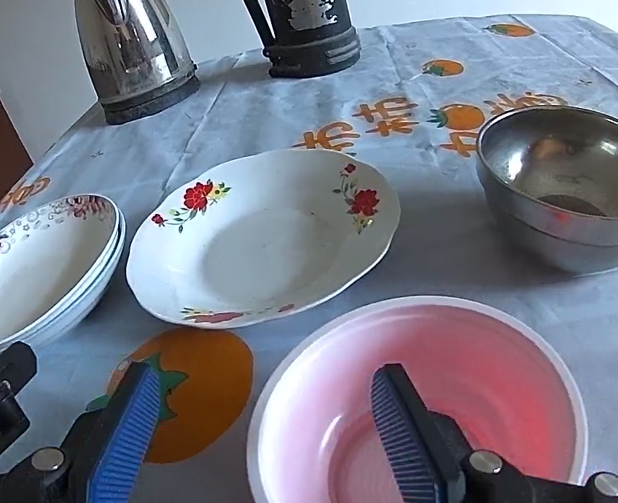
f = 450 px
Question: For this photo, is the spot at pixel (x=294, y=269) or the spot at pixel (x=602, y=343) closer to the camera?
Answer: The spot at pixel (x=602, y=343).

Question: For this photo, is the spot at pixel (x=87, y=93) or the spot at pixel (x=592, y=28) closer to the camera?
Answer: The spot at pixel (x=592, y=28).

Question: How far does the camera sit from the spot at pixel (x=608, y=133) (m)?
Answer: 0.242 m.

